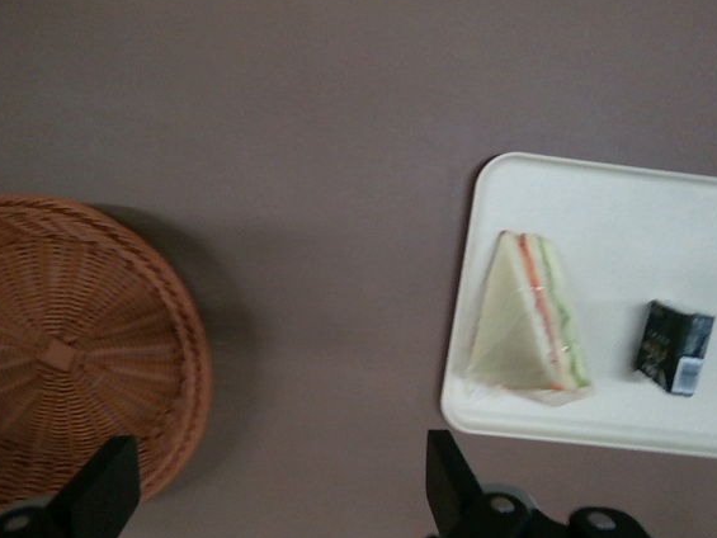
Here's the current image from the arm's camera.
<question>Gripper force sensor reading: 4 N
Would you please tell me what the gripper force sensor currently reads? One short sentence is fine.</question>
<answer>The gripper force sensor reads 4 N.</answer>
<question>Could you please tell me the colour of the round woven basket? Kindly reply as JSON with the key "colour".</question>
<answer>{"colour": "brown"}</answer>
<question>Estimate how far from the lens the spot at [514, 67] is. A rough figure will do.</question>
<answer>about 17 inches</answer>
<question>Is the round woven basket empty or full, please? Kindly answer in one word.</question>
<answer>Empty</answer>
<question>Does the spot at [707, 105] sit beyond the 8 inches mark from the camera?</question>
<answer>yes</answer>
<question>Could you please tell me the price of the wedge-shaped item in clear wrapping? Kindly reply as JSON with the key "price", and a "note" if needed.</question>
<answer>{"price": null, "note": "I'm sorry, the price can't be determined from the photo."}</answer>
